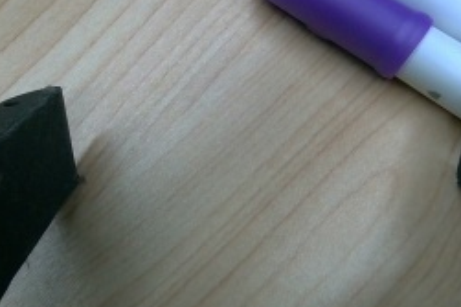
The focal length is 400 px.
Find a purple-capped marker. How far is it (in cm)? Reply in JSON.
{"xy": [386, 34], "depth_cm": 9.5}
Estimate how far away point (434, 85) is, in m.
0.096
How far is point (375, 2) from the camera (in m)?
0.097
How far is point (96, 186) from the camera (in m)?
0.093
